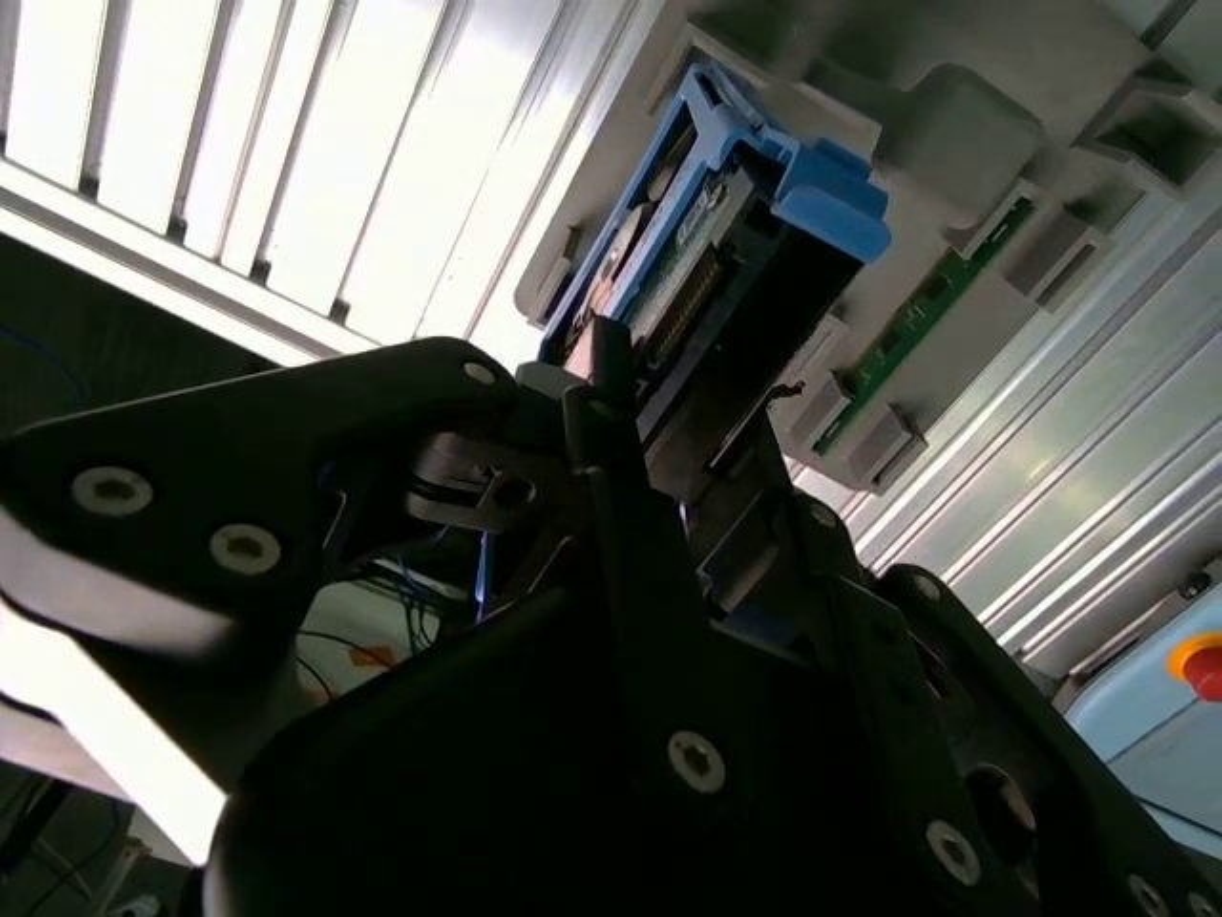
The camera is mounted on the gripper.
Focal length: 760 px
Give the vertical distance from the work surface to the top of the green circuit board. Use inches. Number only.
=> 1.1
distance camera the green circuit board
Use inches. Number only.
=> 12.4
